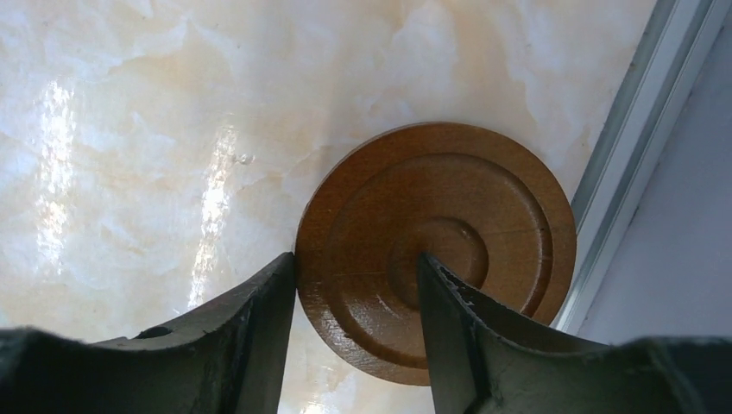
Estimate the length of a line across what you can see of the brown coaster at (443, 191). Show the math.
Real size ≈ 11.2 cm
Edges: (304, 310), (557, 182)
Apparent size = sqrt((557 - 304)^2 + (310 - 182)^2) = 284 px
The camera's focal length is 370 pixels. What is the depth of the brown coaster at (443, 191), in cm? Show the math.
Depth = focal length * real size / apparent size = 370 * 11.2 / 284 = 14.6 cm
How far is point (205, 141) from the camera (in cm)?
13.9
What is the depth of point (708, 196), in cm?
14.4
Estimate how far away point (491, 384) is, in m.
0.065
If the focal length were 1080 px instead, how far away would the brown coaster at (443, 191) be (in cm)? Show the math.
Depth = focal length * real size / apparent size = 1080 * 11.2 / 284 = 42.6 cm
